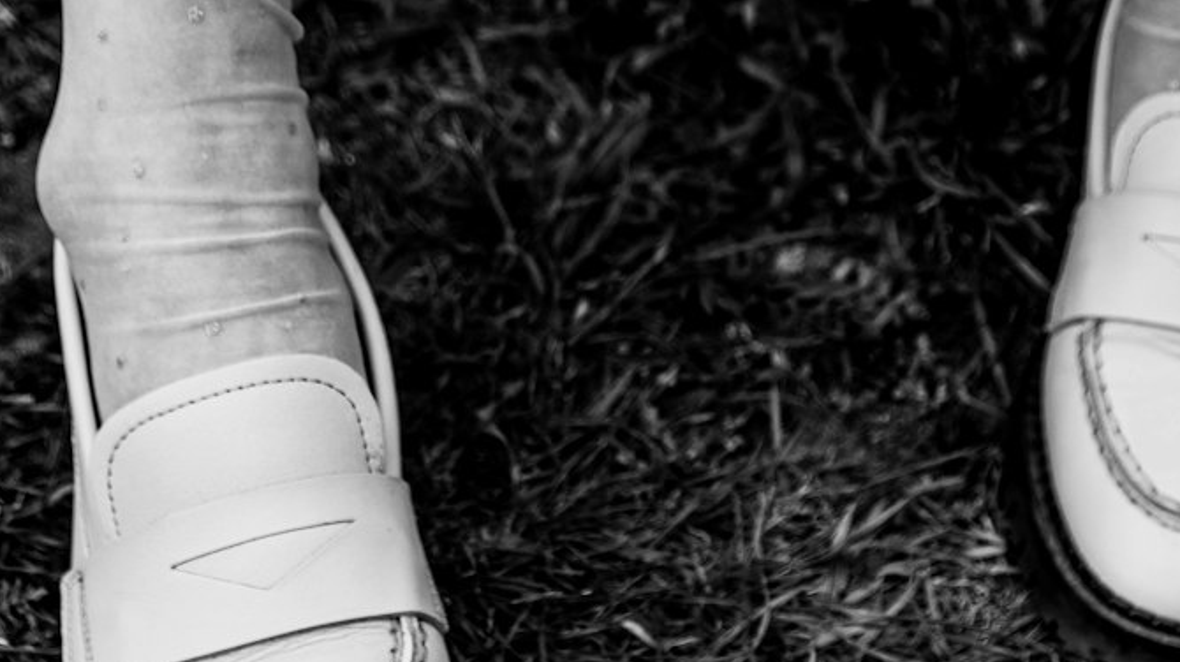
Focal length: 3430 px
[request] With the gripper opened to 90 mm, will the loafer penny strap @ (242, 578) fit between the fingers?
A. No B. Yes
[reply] B.
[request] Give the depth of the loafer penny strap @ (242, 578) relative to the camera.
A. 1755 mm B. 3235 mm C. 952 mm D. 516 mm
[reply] C.
